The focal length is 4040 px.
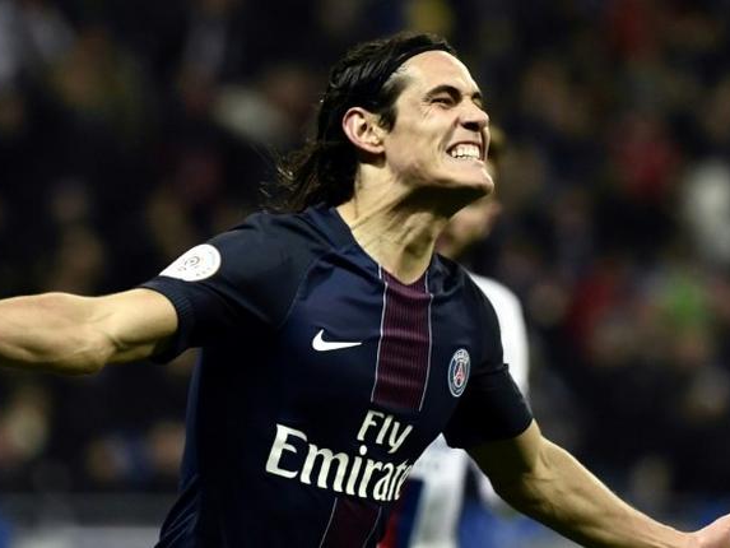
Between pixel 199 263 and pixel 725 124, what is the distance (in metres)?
18.6

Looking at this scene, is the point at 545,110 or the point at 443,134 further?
the point at 545,110

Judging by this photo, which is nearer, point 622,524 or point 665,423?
point 622,524

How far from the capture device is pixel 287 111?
27.2 metres

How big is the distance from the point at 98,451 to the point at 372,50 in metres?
12.0

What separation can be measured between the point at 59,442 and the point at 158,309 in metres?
13.8

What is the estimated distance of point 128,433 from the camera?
2258 centimetres

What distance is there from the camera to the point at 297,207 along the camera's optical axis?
10.5m

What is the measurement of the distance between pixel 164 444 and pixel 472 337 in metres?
12.2

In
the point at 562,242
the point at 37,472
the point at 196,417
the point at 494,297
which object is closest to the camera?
the point at 196,417

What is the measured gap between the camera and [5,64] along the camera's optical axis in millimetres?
27039

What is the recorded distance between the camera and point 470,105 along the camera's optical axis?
402 inches

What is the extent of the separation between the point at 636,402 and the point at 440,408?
1397cm

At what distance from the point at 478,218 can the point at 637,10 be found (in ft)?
54.1

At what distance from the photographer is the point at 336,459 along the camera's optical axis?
9617 millimetres

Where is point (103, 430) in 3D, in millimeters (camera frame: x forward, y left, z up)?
(22564, 1459, -872)

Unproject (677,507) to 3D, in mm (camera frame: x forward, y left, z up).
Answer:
(22551, -1740, -1303)

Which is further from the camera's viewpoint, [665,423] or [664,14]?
[664,14]

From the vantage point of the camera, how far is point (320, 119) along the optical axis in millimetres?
10734

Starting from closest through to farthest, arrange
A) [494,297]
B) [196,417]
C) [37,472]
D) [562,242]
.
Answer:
[196,417] → [494,297] → [37,472] → [562,242]

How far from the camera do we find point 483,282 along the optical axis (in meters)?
14.1

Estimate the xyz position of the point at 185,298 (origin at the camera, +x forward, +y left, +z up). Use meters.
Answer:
(8.97, 0.40, -0.06)

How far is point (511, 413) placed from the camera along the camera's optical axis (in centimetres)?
1040
